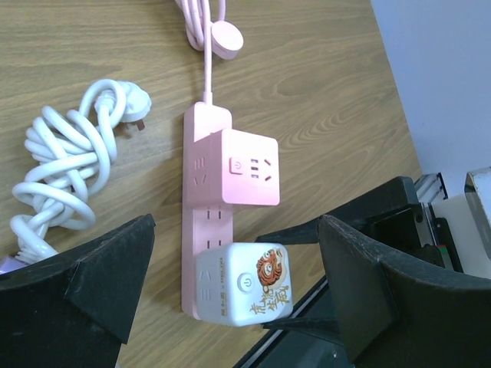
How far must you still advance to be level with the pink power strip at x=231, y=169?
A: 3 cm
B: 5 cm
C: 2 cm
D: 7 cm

D: 7 cm

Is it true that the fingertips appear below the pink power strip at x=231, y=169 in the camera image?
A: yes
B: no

A: yes

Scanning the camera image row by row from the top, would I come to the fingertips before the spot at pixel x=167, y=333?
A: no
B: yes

B: yes

